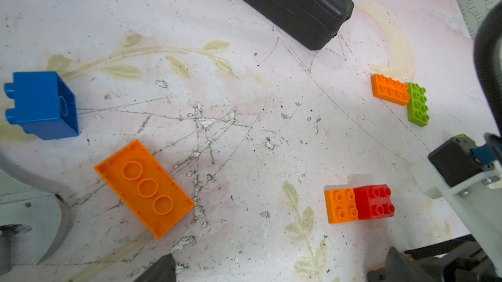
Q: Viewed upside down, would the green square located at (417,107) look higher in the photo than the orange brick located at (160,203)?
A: No.
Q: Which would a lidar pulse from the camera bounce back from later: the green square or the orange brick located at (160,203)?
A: The green square.
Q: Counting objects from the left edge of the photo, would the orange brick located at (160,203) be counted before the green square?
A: Yes.
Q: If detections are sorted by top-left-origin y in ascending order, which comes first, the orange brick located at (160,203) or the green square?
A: The green square.
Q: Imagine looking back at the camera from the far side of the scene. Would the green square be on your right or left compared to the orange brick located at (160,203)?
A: Left.
